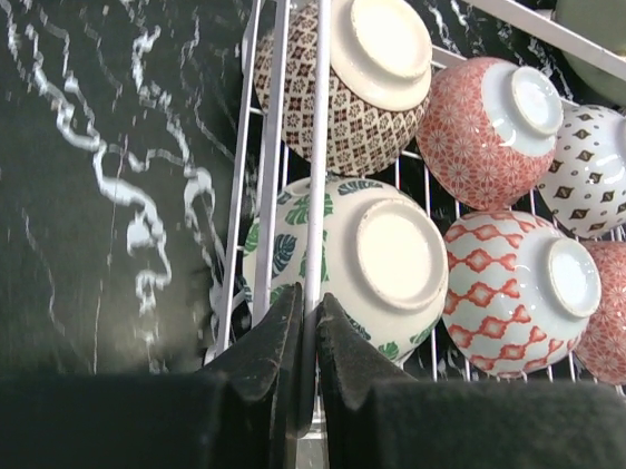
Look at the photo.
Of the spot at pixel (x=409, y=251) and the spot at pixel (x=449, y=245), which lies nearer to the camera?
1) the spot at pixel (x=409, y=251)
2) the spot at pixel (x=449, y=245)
1)

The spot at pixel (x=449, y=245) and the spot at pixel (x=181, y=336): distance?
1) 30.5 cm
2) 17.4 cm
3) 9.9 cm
2)

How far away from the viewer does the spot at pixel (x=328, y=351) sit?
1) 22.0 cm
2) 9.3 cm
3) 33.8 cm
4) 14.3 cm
2)

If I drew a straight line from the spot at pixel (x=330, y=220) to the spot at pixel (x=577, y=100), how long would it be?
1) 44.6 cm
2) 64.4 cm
1)

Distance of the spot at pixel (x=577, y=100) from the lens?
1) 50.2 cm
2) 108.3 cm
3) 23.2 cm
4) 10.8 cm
1)

